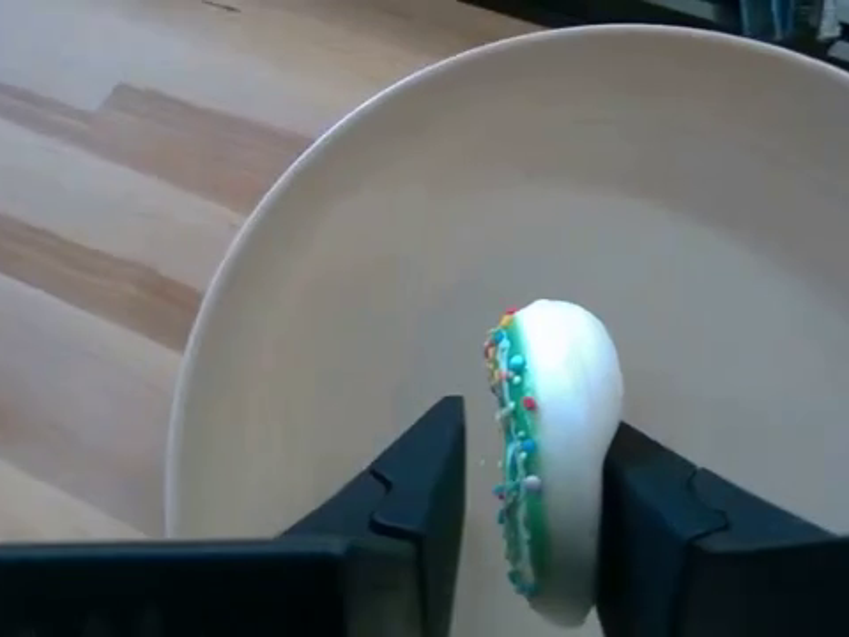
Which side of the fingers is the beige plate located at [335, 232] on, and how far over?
Left by 4.4 cm.
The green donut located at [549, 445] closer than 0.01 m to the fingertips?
No.
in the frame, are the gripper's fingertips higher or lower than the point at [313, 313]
Lower.
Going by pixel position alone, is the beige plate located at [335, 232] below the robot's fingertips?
No.
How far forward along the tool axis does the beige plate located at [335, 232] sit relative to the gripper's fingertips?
Approx. 5.0 cm.
